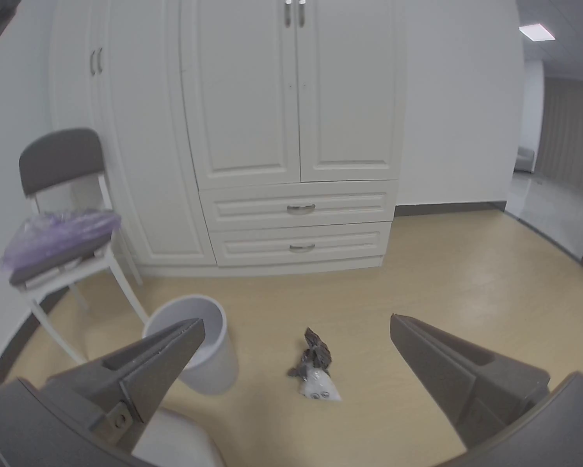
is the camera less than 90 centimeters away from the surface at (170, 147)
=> yes
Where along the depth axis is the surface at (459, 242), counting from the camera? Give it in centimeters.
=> about 107.2 centimeters
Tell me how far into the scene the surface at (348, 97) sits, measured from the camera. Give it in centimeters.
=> about 58.6 centimeters
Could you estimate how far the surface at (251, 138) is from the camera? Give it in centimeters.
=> about 65.1 centimeters
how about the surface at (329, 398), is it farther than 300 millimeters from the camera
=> yes
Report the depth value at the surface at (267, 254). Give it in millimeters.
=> about 898 millimeters
